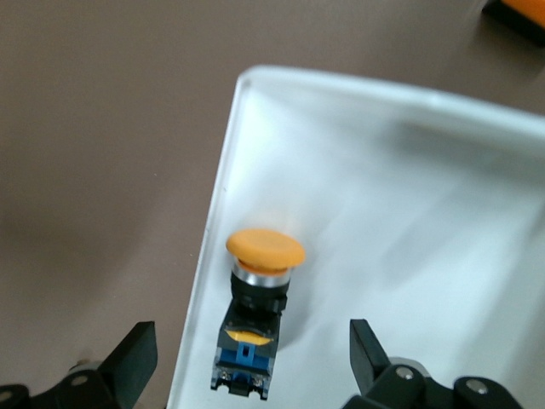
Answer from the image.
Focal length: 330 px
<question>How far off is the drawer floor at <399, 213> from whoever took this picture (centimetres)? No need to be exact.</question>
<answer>18 centimetres</answer>
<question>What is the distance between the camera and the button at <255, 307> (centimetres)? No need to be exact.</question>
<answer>16 centimetres</answer>
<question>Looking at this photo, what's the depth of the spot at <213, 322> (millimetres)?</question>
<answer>198 millimetres</answer>
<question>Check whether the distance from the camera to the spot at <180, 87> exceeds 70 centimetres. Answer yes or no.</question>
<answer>No</answer>
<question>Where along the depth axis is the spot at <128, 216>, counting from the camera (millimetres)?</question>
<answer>412 millimetres</answer>
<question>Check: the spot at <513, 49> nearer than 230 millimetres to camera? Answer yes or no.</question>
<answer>No</answer>
